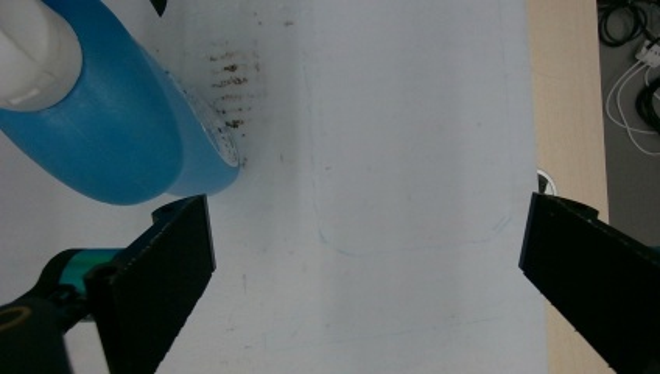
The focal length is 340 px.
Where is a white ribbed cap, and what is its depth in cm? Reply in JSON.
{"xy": [39, 47], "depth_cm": 8.8}
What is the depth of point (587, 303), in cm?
7.6
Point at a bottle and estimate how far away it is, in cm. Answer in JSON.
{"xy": [100, 119], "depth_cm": 10.9}
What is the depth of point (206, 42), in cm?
27.4
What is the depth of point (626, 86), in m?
1.081
